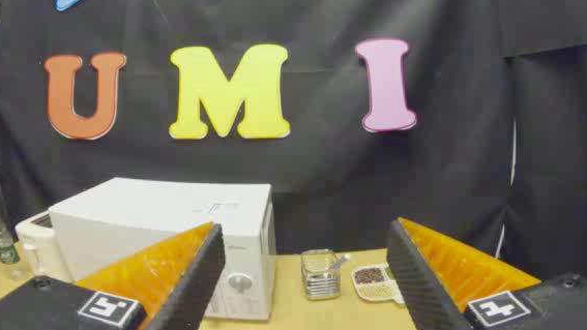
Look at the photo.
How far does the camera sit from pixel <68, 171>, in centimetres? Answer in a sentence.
The depth at pixel <68, 171> is 91.4 centimeters.
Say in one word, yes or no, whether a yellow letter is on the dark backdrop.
Yes
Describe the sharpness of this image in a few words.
Slightly soft and low-resolution.
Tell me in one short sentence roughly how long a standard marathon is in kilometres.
A standard marathon is about 42.2 kilometres long.
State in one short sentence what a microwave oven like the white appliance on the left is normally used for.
It is normally used for heating or cooking food.
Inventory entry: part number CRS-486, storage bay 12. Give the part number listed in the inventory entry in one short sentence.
The part number is CRS-486.
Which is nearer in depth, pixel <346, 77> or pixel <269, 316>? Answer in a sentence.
Looking at pixel <346, 77> and pixel <269, 316>, the camera sits closer to pixel <269, 316>.
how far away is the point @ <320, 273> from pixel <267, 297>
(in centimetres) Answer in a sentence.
The straight-line distance between pixel <267, 297> and the point @ <320, 273> is 14.2 centimeters.
